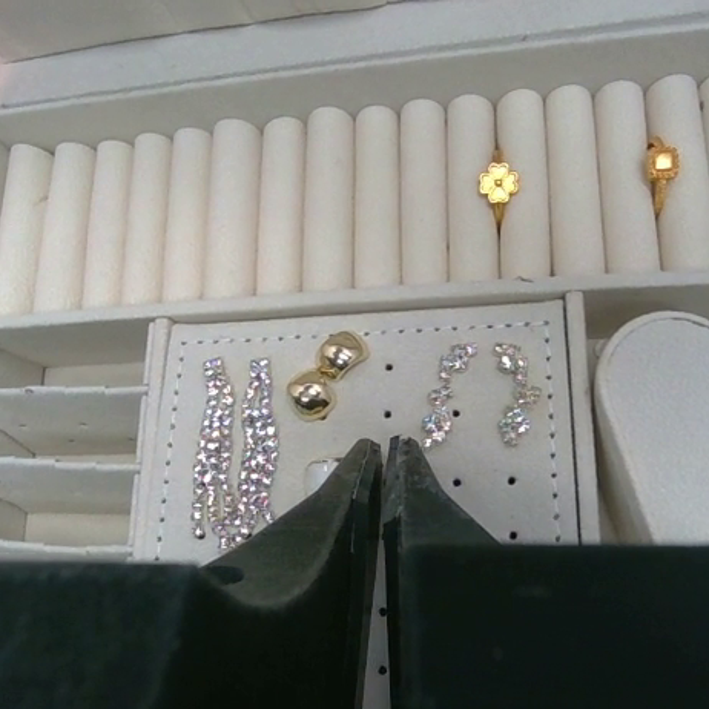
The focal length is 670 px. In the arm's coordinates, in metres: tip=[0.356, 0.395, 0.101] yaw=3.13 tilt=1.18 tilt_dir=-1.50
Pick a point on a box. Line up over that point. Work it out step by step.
Box: at (439, 49)
Where the gripper would land: (439, 495)
Error right in the image ≈ 0.016 m
Error up in the image ≈ 0.107 m
Image right, in the arm's axes = (cos(yaw), sin(yaw)) = (cos(3.13), sin(3.13)) = (-1.000, 0.012)
Image up, in the arm's axes = (-sin(yaw), cos(yaw)) = (-0.012, -1.000)
Move = error right × image right + error up × image up = 0.016 × (-1.000, 0.012) + 0.107 × (-0.012, -1.000) = (-0.017, -0.107) m
New position = tip + move = (0.356, 0.395) + (-0.017, -0.107) = (0.339, 0.288) m
Distance to move = √((-0.017)² + (-0.107)²) = 0.108 m
Lined up before the move (within 0.02 m)? 0.108 ≥ 0.02, so no
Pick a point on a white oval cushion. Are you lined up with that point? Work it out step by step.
White oval cushion: at (700, 487)
Where the gripper would land: (439, 495)
Error right in the image ≈ 0.066 m
Error up in the image ≈ -0.010 m
Image right, in the arm's axes = (cos(yaw), sin(yaw)) = (cos(3.13), sin(3.13)) = (-1.000, 0.012)
Image up, in the arm's axes = (-sin(yaw), cos(yaw)) = (-0.012, -1.000)
Move = error right × image right + error up × image up = 0.066 × (-1.000, 0.012) + (-0.010) × (-0.012, -1.000) = (-0.066, 0.011) m
New position = tip + move = (0.356, 0.395) + (-0.066, 0.011) = (0.290, 0.406) m
Distance to move = √((-0.066)² + 0.011²) = 0.067 m
Lined up (within 0.02 m)? 0.067 ≥ 0.02, so no
